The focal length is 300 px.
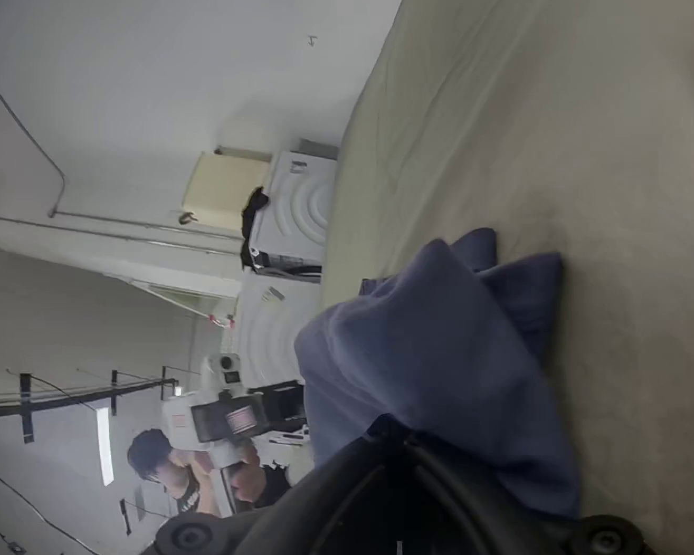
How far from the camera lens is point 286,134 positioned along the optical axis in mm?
1516

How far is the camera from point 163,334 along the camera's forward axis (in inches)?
238.80

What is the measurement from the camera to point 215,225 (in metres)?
1.739

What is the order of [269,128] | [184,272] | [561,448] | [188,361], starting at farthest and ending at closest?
[188,361]
[184,272]
[269,128]
[561,448]

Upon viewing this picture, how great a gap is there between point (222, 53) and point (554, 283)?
145.7cm

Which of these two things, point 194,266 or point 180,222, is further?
point 194,266

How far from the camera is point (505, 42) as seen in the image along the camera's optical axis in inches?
3.65

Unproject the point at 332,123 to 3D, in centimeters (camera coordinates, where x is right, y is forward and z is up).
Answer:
(-9.8, 138.2, 76.6)

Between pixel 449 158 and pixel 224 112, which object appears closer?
pixel 449 158

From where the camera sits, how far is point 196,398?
10.83 inches

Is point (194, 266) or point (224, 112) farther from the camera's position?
point (194, 266)

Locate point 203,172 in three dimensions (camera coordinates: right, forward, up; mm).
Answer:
(-840, 1564, 592)

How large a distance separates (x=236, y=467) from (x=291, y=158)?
1.419 meters

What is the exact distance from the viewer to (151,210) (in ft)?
7.115

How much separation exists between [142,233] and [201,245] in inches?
22.76

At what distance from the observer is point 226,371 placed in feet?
1.058

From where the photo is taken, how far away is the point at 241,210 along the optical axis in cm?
153.8

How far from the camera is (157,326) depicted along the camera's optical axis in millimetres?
6055

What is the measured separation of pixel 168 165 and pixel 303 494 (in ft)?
7.877

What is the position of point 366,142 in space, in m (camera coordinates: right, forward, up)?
(0.028, 0.509, 0.244)

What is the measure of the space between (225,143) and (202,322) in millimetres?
5640

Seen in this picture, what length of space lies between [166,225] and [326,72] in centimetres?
178.4

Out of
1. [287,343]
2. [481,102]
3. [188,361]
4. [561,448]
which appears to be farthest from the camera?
[188,361]
